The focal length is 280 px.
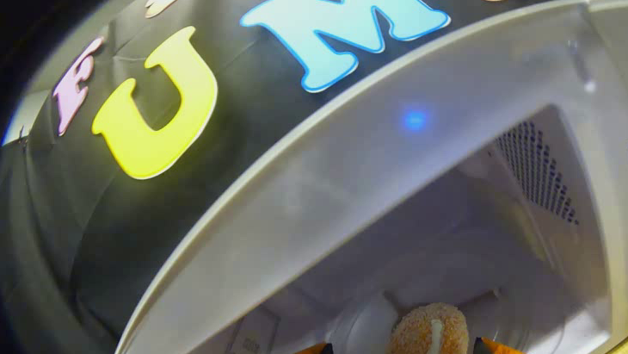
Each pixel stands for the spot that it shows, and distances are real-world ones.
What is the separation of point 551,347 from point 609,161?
0.154 meters

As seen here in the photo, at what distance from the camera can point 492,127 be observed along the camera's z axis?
0.056 m

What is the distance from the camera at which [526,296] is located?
0.142 metres

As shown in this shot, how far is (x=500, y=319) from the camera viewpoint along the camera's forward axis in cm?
14.4

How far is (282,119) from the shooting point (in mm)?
437

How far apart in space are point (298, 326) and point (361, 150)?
30.6cm

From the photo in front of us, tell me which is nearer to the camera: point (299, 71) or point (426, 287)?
point (426, 287)

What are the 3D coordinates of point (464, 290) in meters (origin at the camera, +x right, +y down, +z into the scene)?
(0.131, 0.113, 0.196)

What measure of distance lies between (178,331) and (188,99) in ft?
1.547

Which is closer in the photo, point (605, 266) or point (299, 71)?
point (605, 266)

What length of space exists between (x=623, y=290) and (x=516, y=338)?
0.318ft

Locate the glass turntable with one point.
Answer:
[364,338]

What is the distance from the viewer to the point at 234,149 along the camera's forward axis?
45.1cm

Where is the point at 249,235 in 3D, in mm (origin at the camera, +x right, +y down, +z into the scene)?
(-17, 16, 68)

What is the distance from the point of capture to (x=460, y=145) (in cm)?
5.8

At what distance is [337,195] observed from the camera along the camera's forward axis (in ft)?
0.207

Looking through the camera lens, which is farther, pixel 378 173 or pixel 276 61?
pixel 276 61

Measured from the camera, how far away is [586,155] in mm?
52
